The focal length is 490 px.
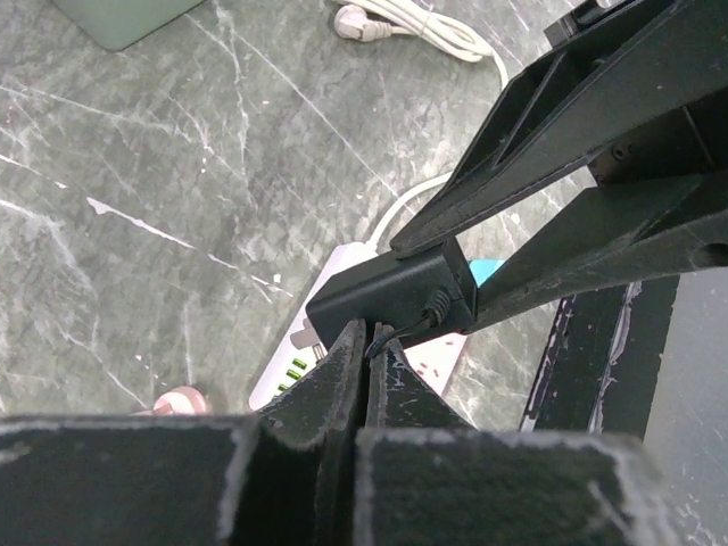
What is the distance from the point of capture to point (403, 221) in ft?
1.560

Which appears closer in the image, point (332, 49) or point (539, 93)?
point (539, 93)

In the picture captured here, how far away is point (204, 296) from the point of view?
1.407ft

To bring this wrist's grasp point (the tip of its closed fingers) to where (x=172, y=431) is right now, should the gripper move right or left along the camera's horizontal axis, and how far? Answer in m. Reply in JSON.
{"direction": "left", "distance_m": 0.016}

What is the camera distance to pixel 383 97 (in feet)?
1.675

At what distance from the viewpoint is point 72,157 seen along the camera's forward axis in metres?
0.445

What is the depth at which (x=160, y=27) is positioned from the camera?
1.617 ft

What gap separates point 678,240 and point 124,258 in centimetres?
41.8

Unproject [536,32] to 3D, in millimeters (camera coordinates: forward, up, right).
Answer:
(567, 285, 204)

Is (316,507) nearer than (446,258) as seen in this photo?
Yes

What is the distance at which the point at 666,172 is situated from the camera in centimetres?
14.2

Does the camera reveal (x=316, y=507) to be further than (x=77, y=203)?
No

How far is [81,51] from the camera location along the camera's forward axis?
0.474 m

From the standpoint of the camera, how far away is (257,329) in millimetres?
428

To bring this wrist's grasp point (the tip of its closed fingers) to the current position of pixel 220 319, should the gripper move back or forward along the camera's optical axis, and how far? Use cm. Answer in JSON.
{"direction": "forward", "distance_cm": 27.6}

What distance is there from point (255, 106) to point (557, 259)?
412 mm

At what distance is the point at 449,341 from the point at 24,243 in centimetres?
36.3

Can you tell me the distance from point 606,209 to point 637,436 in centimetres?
39.0

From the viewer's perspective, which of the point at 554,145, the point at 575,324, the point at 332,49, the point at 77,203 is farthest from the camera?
the point at 332,49

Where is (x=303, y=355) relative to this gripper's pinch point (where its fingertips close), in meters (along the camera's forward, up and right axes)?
(0.238, -0.046, -0.050)

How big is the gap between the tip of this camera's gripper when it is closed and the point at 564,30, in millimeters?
114

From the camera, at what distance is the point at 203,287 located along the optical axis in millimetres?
431

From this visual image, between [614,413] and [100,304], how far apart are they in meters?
0.467

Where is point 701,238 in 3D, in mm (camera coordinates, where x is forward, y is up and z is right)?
(117, 9, 84)

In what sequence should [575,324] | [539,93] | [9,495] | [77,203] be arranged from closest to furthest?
[9,495], [539,93], [77,203], [575,324]

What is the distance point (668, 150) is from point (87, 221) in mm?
438

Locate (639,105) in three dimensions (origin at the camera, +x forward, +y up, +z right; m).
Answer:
(0.107, 0.038, 0.063)
